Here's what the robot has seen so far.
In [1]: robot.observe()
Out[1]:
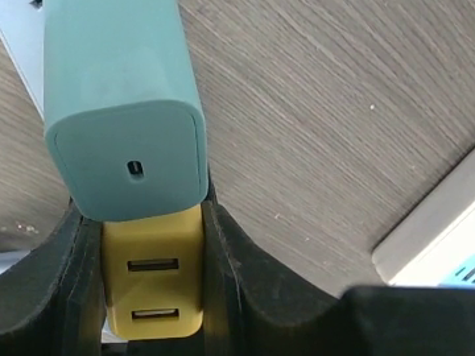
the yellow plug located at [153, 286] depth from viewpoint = 128 mm.
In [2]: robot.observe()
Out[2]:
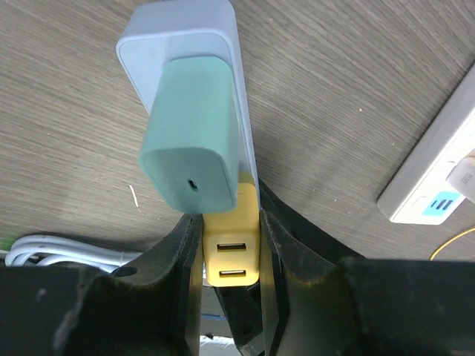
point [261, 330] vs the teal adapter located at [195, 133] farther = Point [261, 330].
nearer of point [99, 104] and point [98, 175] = Point [99, 104].
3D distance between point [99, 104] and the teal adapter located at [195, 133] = 143 mm.
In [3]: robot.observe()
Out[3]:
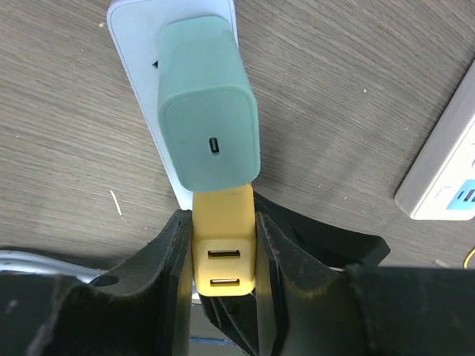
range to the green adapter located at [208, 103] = 86 mm.
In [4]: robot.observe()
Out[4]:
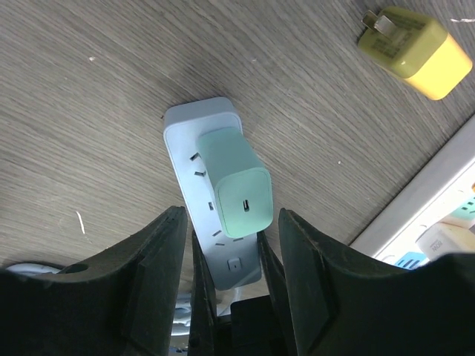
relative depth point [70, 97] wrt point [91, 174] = -34 mm.
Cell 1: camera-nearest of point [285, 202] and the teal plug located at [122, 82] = The teal plug located at [122, 82].
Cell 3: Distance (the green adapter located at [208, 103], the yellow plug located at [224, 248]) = 60 mm.
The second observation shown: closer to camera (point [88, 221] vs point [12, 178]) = Point [12, 178].
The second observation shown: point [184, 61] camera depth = 102 mm.
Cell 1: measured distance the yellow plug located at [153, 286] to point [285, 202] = 195 mm.
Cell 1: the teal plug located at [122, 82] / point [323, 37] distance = 179 mm.
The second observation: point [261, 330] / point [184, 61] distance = 147 mm.
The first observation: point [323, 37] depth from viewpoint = 247 mm.
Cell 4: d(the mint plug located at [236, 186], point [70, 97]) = 108 mm.
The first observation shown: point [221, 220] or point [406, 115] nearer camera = Point [221, 220].
